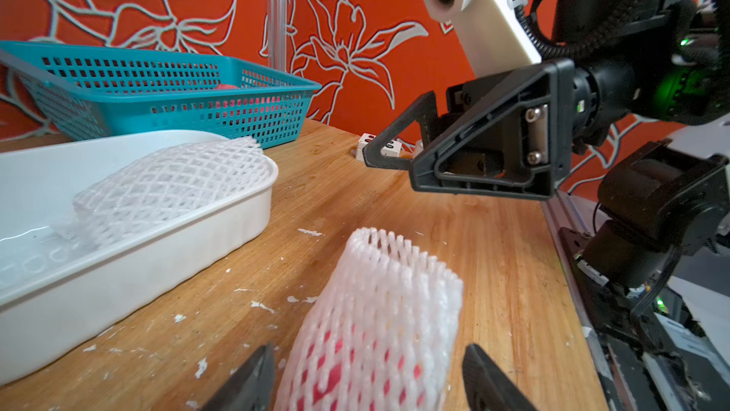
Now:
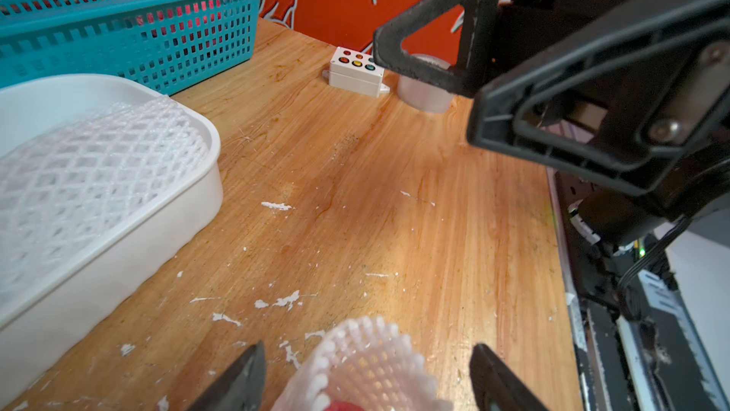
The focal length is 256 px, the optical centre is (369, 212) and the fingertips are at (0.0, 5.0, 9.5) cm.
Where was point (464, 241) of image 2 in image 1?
[475, 272]
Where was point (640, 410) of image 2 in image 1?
out of view
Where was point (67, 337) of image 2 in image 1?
[135, 298]
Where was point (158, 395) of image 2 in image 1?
[199, 356]
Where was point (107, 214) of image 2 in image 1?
[179, 206]
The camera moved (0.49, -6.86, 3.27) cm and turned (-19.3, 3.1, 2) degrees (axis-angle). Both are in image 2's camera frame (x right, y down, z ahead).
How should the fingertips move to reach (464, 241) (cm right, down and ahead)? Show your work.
In image 1: (475, 272)
Lens distortion: small
Without the rotation = (475, 272) rotated by (19.3, -3.1, -2) degrees = (458, 181)
Shift in y = 181 − 241 = -60 px
Pixels from centre = 181 − 212 = -31 px
Depth = (focal length × move down − pixels from centre × move ahead) ÷ shift = (256 × (-6.86) − (-31) × 3.27) ÷ (-60) = (-1756.16 − (-101.37)) ÷ (-60) = -1654.79 ÷ (-60) = 27.6 cm
Right of the camera ≈ 10.2 cm
Down from the camera ≈ 3.0 cm
From the fingertips = (right, down, depth) − fingertips = (10.2, 3.0, 27.6) − (0.0, 5.0, 9.5) = (10.2, -2.0, 18.1) cm
Between the fingers? no
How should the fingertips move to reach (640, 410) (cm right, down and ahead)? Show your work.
In image 1: out of view, so can't triangulate
Estimated depth ≈ 20.1 cm
Right of the camera ≈ 21.3 cm
Down from the camera ≈ 14.6 cm
From the fingertips = (right, down, depth) − fingertips = (21.3, 14.6, 20.1) − (0.0, 5.0, 9.5) = (21.3, 9.6, 10.6) cm
Between the fingers? no
